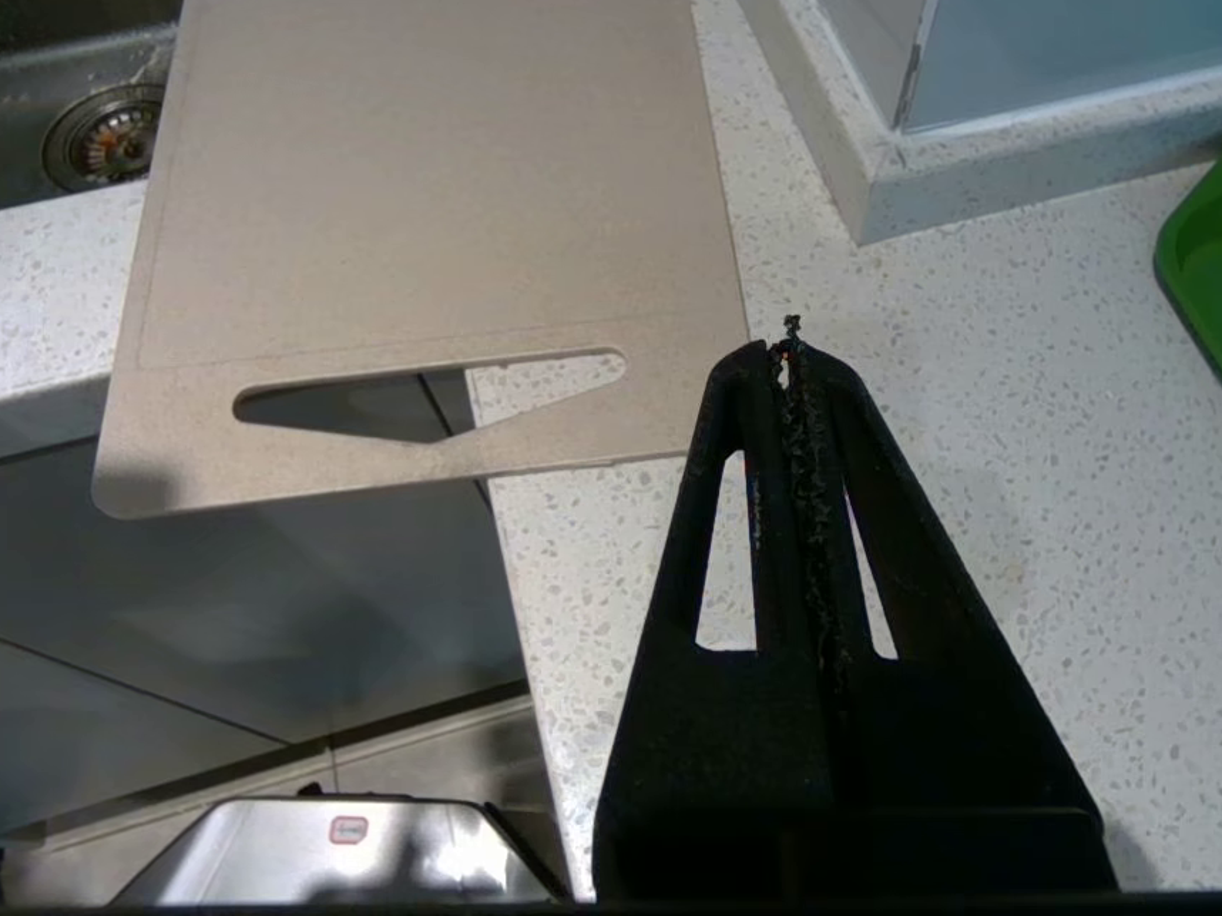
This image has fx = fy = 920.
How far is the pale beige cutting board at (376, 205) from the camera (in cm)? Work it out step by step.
Actual size ~ 24.7 cm
Endpoints: (145, 205), (727, 205)
Apparent size = 727 - 145 = 582 px
Depth = focal length * actual size / apparent size = 920 * 24.7 / 582 = 39.0 cm
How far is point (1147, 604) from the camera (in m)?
0.311
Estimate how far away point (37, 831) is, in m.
1.048
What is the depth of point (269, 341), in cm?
35.6
